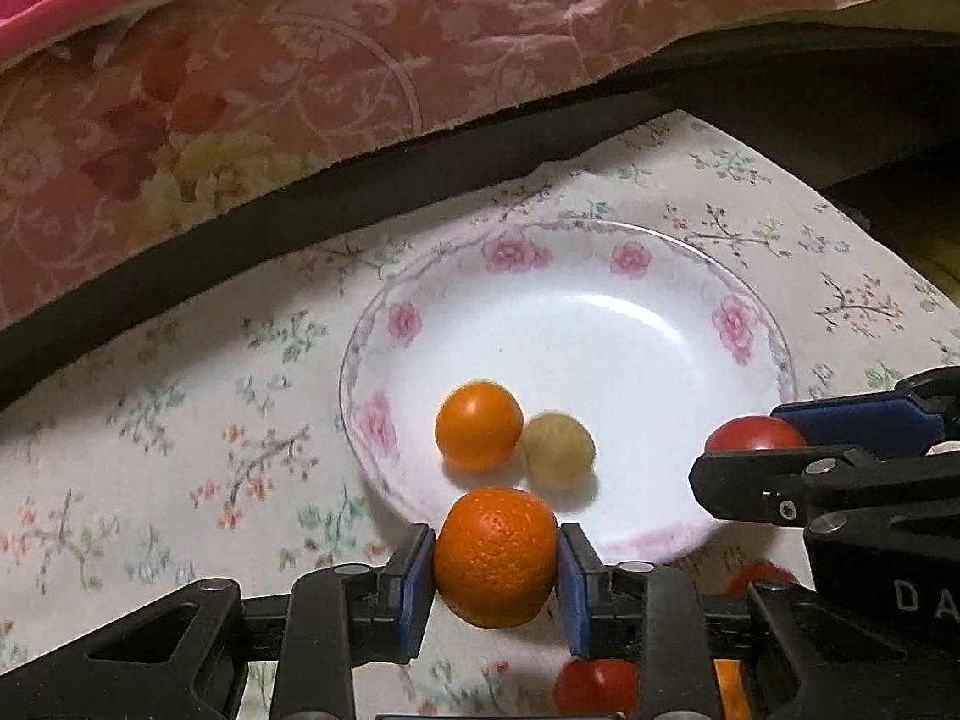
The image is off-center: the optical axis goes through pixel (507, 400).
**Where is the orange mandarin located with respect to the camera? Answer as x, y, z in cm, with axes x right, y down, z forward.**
(-0.1, 3.6, 13.8)

